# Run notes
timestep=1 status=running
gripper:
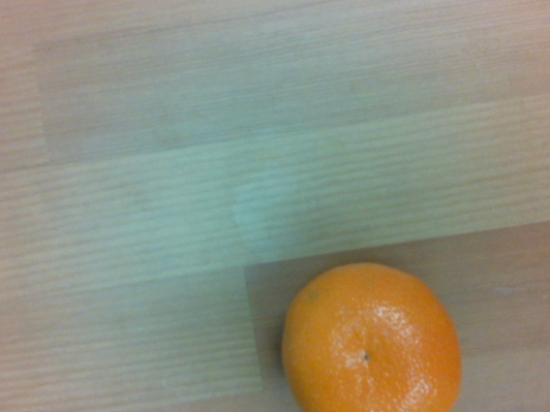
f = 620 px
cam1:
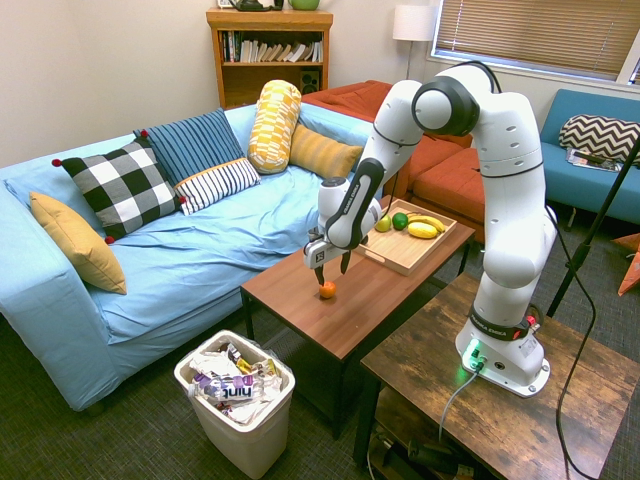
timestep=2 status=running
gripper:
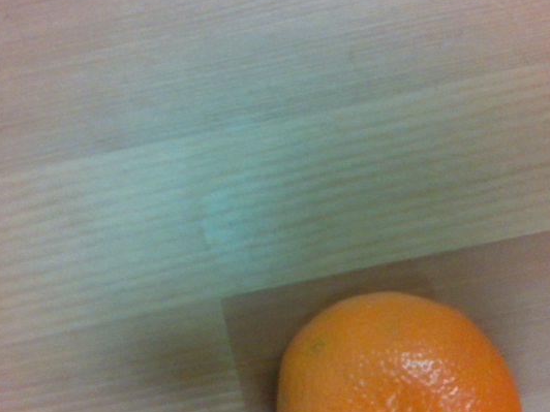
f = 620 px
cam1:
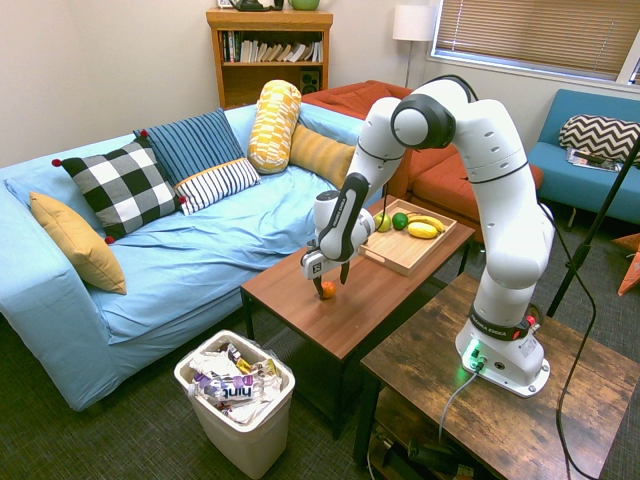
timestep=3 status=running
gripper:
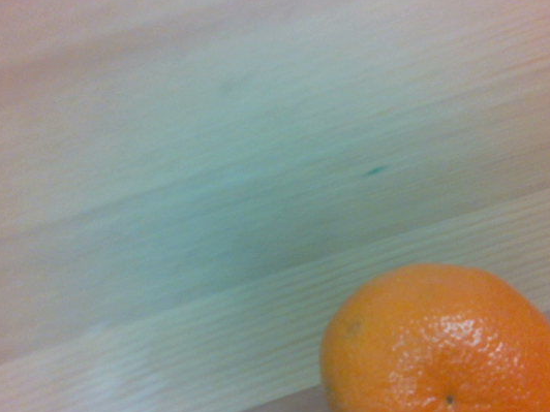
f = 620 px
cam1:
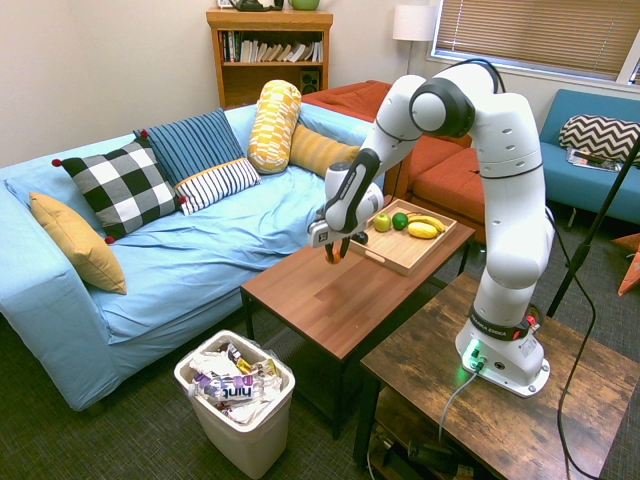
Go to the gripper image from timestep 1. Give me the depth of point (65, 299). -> Somewhere near 7.5 inches.
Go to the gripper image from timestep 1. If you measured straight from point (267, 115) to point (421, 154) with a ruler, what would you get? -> Roughly 1.9 inches in a straight line.
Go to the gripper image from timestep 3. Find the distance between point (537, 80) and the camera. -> That's 7.9 inches.
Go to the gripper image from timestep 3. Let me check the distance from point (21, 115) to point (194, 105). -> That's roughly 2.1 inches.
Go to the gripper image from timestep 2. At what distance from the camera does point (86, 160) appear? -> I'd estimate 6.7 inches.
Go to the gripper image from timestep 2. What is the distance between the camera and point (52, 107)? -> Somewhere near 6.6 inches.
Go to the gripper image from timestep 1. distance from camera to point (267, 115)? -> Depth: 7.7 inches.
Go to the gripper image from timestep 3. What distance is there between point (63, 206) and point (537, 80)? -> I get 6.1 inches.
